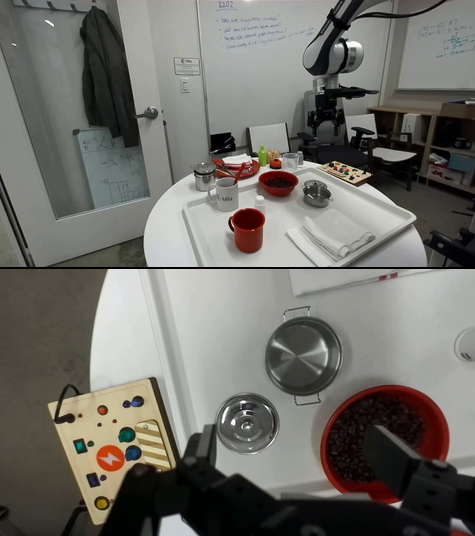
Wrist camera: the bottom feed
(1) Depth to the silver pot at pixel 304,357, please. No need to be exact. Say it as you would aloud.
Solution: three hundred seventy-seven millimetres
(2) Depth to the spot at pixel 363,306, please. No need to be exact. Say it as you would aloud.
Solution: three hundred seventy-two millimetres
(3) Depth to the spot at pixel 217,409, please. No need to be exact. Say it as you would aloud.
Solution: four hundred millimetres
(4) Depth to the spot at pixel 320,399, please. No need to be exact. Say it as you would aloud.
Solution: three hundred ninety-five millimetres
